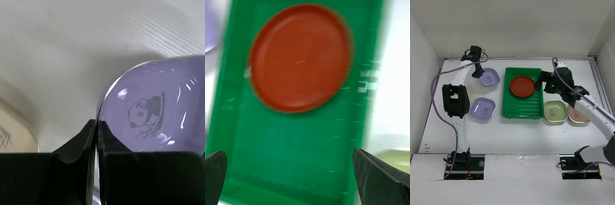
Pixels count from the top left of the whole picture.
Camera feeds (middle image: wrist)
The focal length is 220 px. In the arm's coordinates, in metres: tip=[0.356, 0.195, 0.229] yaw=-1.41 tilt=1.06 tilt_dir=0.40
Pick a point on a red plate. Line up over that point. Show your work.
Red plate: at (300, 57)
Spot straight below the gripper: (346, 155)
Offset right in the picture ≈ -0.064 m
Offset up in the picture ≈ 0.157 m
Picture right, in the arm's axes = (cos(yaw), sin(yaw)) = (cos(-1.41), sin(-1.41)) = (0.160, -0.987)
Picture up, in the arm's axes = (-sin(yaw), cos(yaw)) = (0.987, 0.160)
Move = offset right * picture right + offset up * picture up = -0.064 * (0.160, -0.987) + 0.157 * (0.987, 0.160) = (0.145, 0.088) m
New position = tip + move = (0.356, 0.195) + (0.145, 0.088) = (0.501, 0.283) m
Length of the move = sqrt(0.145^2 + 0.088^2) = 0.170 m
Already lined up (within 0.02 m)? 0.170 >= 0.02, so no
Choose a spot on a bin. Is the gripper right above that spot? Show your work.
Bin: at (290, 175)
Spot straight below the gripper: (346, 155)
Offset right in the picture ≈ -0.092 m
Offset up in the picture ≈ -0.030 m
Picture right, in the arm's axes = (cos(yaw), sin(yaw)) = (cos(-1.41), sin(-1.41)) = (0.160, -0.987)
Picture up, in the arm's axes = (-sin(yaw), cos(yaw)) = (0.987, 0.160)
Move = offset right * picture right + offset up * picture up = -0.092 * (0.160, -0.987) + (-0.030) * (0.987, 0.160) = (-0.044, 0.086) m
New position = tip + move = (0.356, 0.195) + (-0.044, 0.086) = (0.312, 0.281) m
Length of the move = sqrt((-0.044)^2 + 0.086^2) = 0.097 m
Lined up (within 0.02 m)? 0.097 >= 0.02, so no
